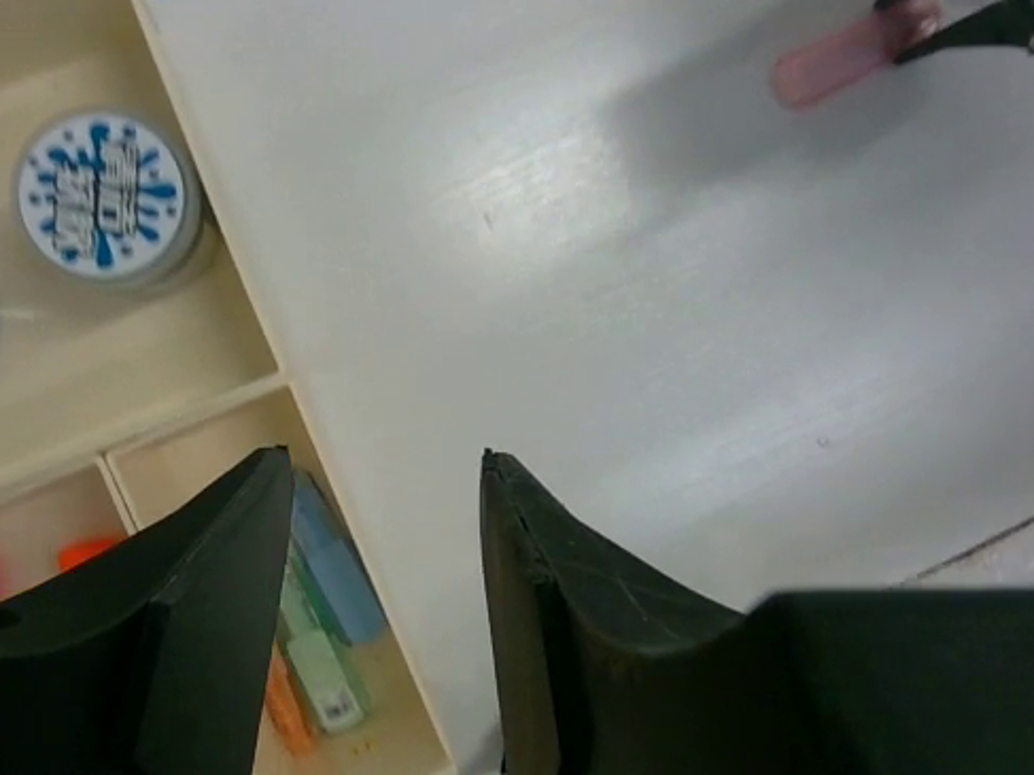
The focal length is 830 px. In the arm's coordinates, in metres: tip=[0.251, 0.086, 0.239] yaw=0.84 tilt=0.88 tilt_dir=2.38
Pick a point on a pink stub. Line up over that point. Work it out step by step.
Pink stub: pixel (835, 62)
Going straight down, the gripper lands at: (380, 413)
Offset right in the image ≈ 0.213 m
Offset up in the image ≈ 0.160 m
Image right, in the arm's axes = (cos(yaw), sin(yaw)) = (cos(0.84), sin(0.84)) = (0.667, 0.745)
Image up, in the arm's axes = (-sin(yaw), cos(yaw)) = (-0.745, 0.667)
Move = offset right * image right + offset up * image up = 0.213 * (0.667, 0.745) + 0.160 * (-0.745, 0.667) = (0.023, 0.265) m
New position = tip + move = (0.251, 0.086) + (0.023, 0.265) = (0.274, 0.351) m
Length of the move = sqrt(0.023^2 + 0.265^2) = 0.266 m
Lined up to begin with (within 0.02 m)? 0.266 >= 0.02, so no
